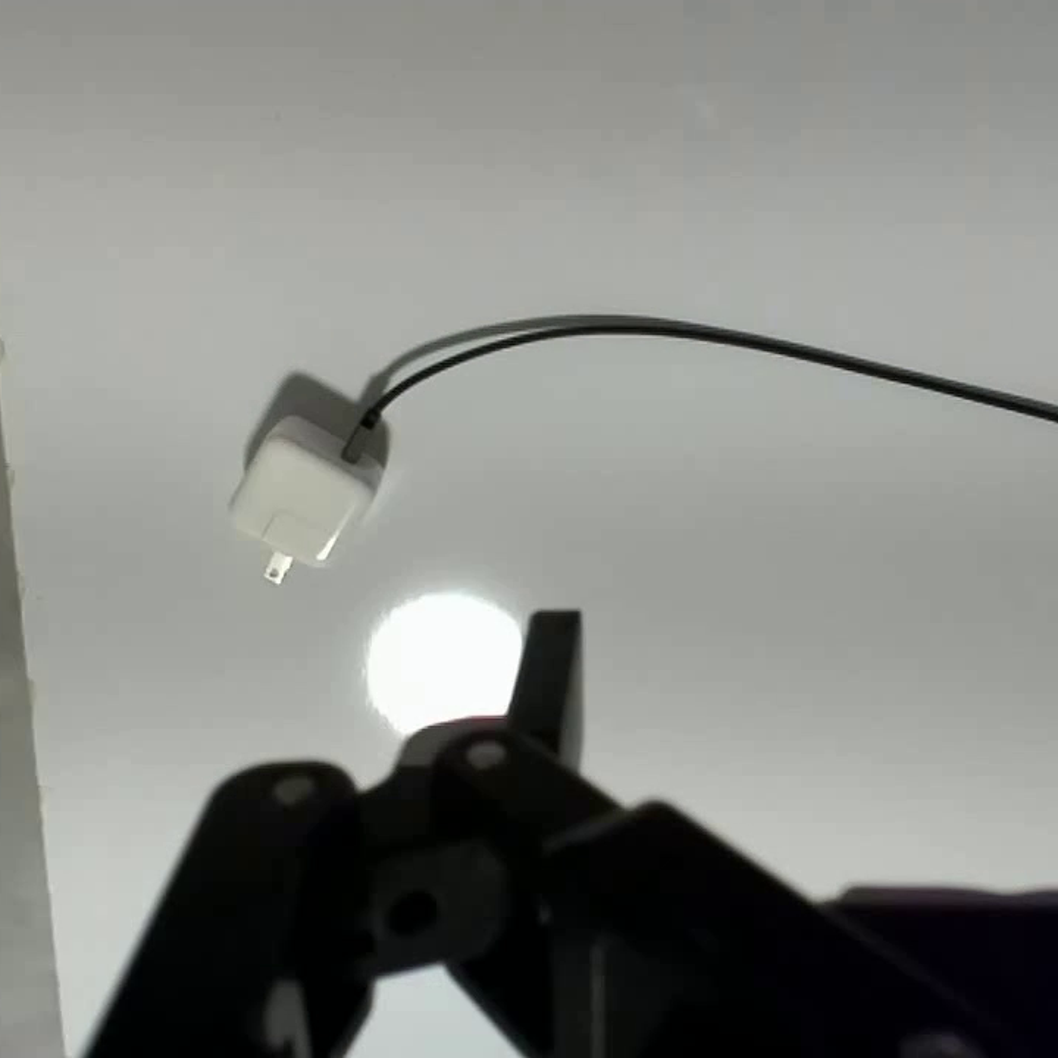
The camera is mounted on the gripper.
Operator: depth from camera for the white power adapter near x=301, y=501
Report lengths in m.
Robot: I'd say 0.407 m.
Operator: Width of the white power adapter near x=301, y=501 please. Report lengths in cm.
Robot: I'd estimate 4.2 cm.
